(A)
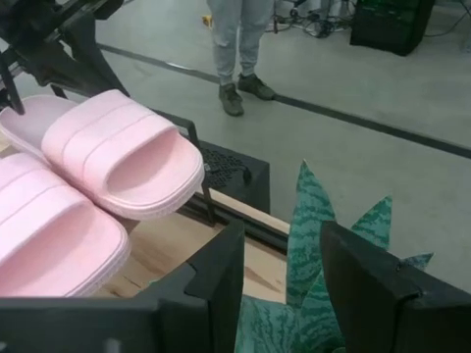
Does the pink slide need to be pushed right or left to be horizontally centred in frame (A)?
right

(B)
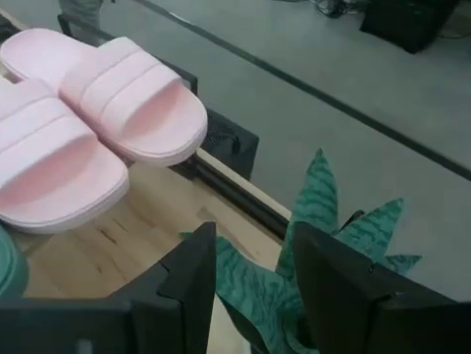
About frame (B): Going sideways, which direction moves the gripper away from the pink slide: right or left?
right

